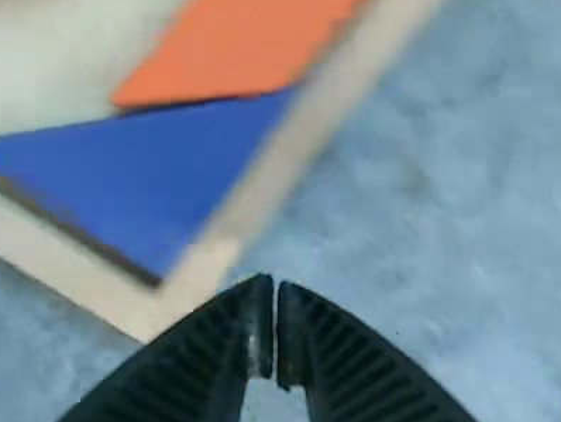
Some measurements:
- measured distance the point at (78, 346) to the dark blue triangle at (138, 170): 46 mm
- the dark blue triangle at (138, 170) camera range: 130 mm
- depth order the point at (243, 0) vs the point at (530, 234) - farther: The point at (530, 234)
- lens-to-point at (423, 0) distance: 122 mm
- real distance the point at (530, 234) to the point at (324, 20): 67 mm
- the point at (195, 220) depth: 133 mm
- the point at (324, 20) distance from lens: 121 mm
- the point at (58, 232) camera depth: 136 mm
